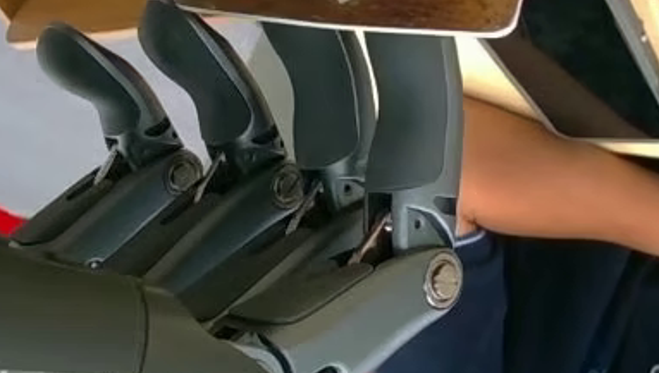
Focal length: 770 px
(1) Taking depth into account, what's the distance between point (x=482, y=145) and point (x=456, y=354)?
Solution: 145mm
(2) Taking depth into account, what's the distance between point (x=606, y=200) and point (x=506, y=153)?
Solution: 70mm
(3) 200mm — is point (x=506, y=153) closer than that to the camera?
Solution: nope
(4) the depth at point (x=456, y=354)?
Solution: 497mm
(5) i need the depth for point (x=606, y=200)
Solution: 446mm
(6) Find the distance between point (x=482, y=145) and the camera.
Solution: 434mm
